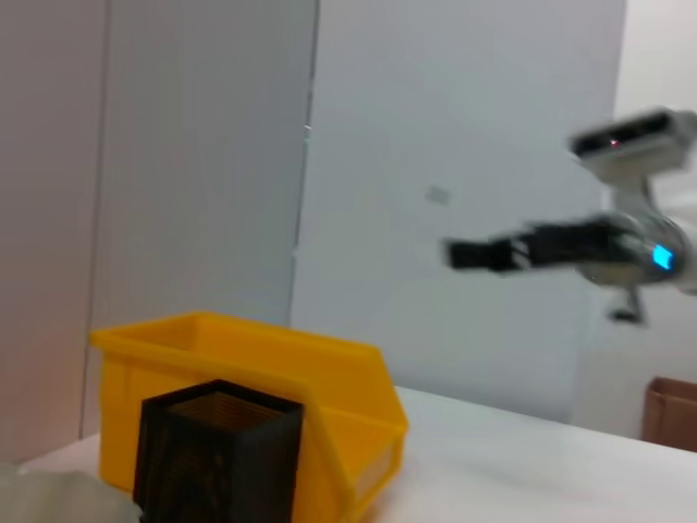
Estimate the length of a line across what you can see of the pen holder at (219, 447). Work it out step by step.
Real span ≈ 9.6 cm
Opposite edges: (137, 451), (298, 451)
Span in pixels = 298 − 137 = 161 px
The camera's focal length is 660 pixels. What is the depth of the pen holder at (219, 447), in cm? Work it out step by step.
Distance = focal length × real span / span in pixels = 660 × 9.6 / 161 = 39.4 cm
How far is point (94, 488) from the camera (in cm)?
39.5
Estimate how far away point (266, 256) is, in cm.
87.9
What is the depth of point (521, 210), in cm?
85.7
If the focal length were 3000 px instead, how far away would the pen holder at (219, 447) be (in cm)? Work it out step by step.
Distance = focal length × real span / span in pixels = 3000 × 9.6 / 161 = 178.9 cm
